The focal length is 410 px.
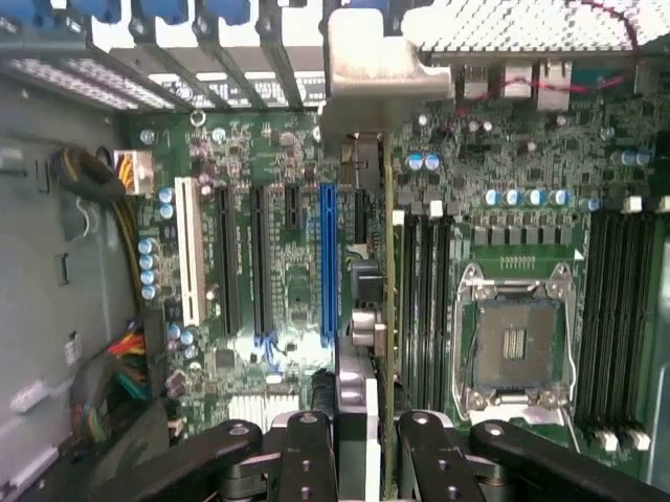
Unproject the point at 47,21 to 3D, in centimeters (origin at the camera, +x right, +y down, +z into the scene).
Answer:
(-8.8, -7.2, 12.5)

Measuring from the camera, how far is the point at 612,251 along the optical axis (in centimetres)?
24.6

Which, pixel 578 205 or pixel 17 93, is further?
pixel 578 205

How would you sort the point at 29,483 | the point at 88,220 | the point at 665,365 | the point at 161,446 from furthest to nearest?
1. the point at 665,365
2. the point at 161,446
3. the point at 88,220
4. the point at 29,483

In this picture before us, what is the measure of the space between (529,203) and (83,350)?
0.256 meters

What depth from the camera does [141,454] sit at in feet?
0.685

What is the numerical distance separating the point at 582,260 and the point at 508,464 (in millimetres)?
201

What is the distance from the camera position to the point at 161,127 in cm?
23.8

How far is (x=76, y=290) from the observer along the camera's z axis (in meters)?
0.200

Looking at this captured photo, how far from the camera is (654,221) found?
24.2cm

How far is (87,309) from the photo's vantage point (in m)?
0.208

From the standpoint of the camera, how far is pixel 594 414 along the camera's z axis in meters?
0.262

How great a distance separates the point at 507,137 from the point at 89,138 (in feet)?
0.755

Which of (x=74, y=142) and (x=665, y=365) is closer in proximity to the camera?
(x=74, y=142)

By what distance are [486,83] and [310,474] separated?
214 mm

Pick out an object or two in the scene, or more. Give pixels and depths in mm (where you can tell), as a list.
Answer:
- gpu (388,314)
- motherboard (292,272): 250 mm

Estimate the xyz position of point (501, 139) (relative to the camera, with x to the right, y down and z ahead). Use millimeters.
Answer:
(98, -68, 240)

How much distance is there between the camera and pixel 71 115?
0.646ft
